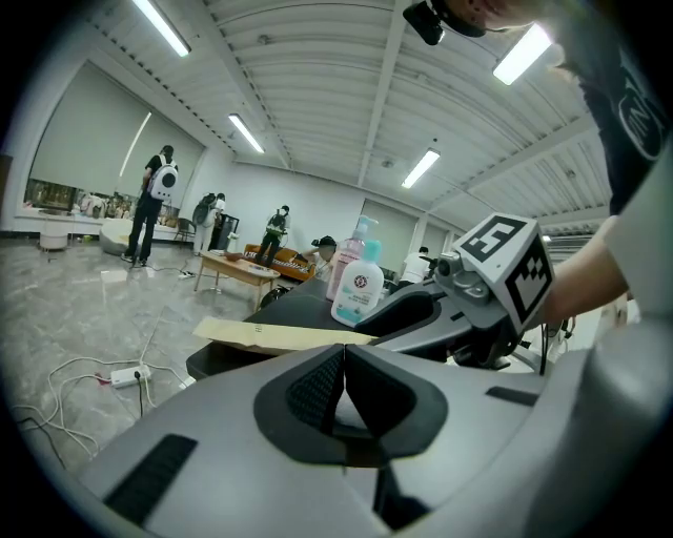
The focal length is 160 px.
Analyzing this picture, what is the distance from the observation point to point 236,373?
6.1 cm

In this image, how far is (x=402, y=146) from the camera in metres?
2.102

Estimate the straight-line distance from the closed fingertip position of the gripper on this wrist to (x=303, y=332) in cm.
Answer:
4.7

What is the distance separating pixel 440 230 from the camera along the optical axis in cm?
393.0

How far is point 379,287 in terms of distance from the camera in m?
0.218

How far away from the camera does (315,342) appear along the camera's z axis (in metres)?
0.131

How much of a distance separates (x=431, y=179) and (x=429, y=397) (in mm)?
3635

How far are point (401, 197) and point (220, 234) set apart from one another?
450.4cm

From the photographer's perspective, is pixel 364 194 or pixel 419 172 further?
pixel 364 194

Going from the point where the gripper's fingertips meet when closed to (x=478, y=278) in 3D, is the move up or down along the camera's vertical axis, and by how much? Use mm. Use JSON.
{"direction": "up", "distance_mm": 44}

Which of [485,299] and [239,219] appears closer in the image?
[485,299]

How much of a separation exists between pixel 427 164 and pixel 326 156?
2.134m

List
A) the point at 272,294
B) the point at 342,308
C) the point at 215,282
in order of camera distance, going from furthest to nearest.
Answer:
1. the point at 215,282
2. the point at 272,294
3. the point at 342,308

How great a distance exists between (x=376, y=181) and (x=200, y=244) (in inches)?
165.17

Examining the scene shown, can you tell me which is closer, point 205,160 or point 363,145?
point 363,145

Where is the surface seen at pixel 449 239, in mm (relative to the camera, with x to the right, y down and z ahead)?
(3083, -822, 3878)

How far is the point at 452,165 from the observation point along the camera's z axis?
202.5cm

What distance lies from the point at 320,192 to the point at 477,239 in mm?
4179

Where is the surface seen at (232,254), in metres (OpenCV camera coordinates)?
(-1.221, -0.157, 1.630)

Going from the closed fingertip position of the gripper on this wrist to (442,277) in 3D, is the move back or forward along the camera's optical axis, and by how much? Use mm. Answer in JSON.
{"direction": "forward", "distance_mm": 42}

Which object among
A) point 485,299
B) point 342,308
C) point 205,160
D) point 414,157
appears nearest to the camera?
point 485,299

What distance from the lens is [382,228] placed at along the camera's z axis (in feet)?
13.005

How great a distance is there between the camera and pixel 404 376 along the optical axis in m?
0.060

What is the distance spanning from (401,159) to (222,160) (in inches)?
175.15

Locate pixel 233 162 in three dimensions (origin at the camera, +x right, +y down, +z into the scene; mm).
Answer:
(-3040, -3083, 3598)

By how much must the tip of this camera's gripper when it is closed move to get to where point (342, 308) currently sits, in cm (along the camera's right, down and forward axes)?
(-0.3, 0.4, 11.4)

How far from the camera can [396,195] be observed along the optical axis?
3.625 m
